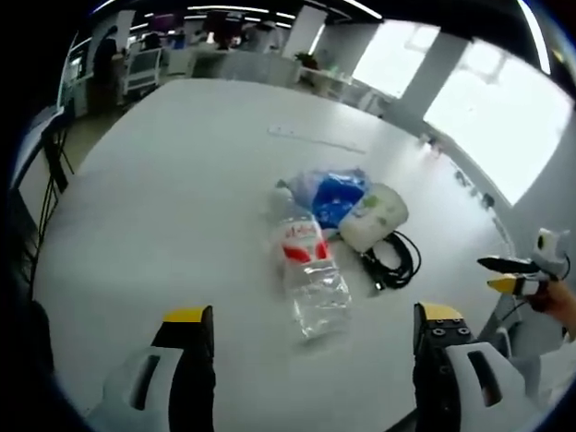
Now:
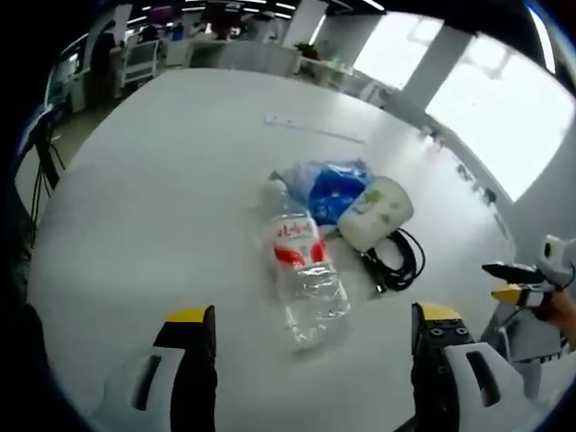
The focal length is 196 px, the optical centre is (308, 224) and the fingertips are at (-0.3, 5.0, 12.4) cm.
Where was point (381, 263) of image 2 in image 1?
[379, 263]
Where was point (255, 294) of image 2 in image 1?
[262, 291]
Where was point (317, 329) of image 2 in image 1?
[321, 322]
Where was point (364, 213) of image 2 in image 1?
[362, 217]
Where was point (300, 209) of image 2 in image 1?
[305, 213]
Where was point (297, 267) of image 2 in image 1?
[304, 263]
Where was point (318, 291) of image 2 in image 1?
[323, 286]
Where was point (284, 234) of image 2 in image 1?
[292, 234]
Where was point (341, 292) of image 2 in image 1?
[342, 286]
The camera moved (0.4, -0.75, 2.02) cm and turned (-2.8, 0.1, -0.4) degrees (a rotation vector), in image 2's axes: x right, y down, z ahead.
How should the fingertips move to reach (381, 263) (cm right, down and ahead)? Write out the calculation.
Same point in image 1: (379, 263)
Lens distortion: small
Corrected for the turn = (379, 263) rotated by (2.8, -0.1, 0.4) degrees = (378, 254)
Parallax in y = 254 − 263 = -9 px, too small to triangulate
Depth ≈ 23.4 cm
Right of the camera ≈ 9.4 cm
Down from the camera ≈ 5.0 cm
Offset = (right, down, depth) − fingertips = (9.4, 5.0, 23.4) − (-0.3, 5.0, 12.4) = (9.7, 0.0, 11.0) cm
Between the fingers? no
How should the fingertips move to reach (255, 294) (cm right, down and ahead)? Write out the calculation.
Same point in image 1: (262, 291)
Lens distortion: small
Corrected for the turn = (262, 291) rotated by (2.8, -0.1, 0.4) degrees = (262, 280)
Parallax in y = 280 − 294 = -14 px
Pixels from centre = 280 − 224 = 56 px
Depth = (focal length × move down − pixels from centre × move ahead) ÷ parallax = (196 × (-0.75) − 56 × 2.02) ÷ (-14) = (-147 − 113.12) ÷ (-14) = -260.12 ÷ (-14) = 18.6 cm
Right of the camera ≈ -5.4 cm
Down from the camera ≈ 7.1 cm
Offset = (right, down, depth) − fingertips = (-5.4, 7.1, 18.6) − (-0.3, 5.0, 12.4) = (-5.1, 2.1, 6.2) cm
Between the fingers? no
